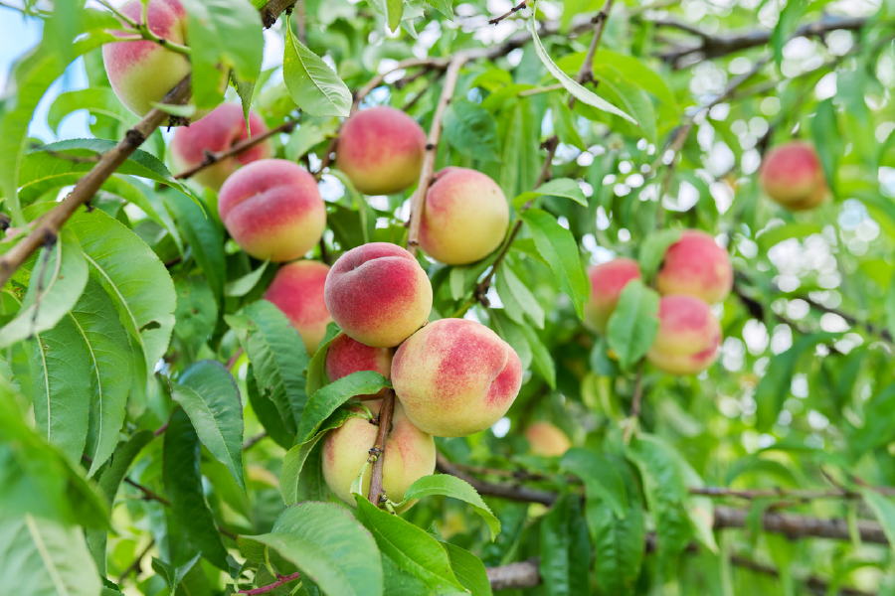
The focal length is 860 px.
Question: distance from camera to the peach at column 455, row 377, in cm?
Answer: 42.4 centimeters

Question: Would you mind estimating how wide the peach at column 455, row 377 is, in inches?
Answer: 2.6 inches

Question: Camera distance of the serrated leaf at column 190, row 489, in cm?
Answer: 52.2 centimeters

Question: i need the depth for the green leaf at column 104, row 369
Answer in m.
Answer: 0.436 meters

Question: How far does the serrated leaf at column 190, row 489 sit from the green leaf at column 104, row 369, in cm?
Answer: 11.9 centimeters

